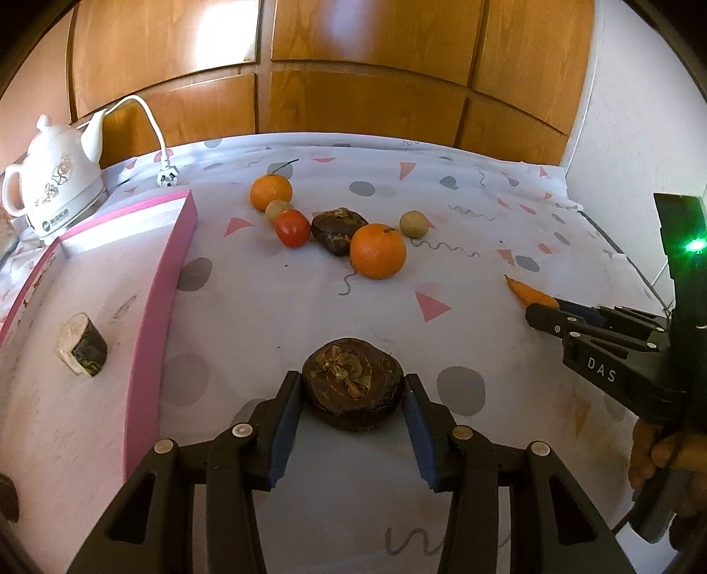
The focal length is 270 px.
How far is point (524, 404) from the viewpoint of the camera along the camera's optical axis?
0.410ft

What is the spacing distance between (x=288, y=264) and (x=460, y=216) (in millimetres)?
210

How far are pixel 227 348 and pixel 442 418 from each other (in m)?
0.109

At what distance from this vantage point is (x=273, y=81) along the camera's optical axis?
30.7 cm

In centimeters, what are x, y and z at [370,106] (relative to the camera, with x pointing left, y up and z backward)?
(-3.4, 34.8, -37.3)

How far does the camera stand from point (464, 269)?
21.0 centimetres

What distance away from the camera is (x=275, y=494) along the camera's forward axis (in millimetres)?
87

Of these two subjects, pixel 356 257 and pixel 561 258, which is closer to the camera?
pixel 356 257

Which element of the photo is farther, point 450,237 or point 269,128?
point 269,128

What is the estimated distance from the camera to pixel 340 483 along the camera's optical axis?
0.308ft

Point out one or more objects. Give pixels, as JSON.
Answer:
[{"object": "wooden cabinet doors", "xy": [230, 31]}]

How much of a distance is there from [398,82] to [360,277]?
411 millimetres

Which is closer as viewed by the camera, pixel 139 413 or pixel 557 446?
pixel 139 413

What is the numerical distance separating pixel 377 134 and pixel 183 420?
498 millimetres

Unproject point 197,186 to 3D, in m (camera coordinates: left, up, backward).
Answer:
(0.173, 0.137, -0.249)

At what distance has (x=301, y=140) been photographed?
14.91 inches

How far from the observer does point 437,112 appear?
39.7 centimetres

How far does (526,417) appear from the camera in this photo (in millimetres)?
119
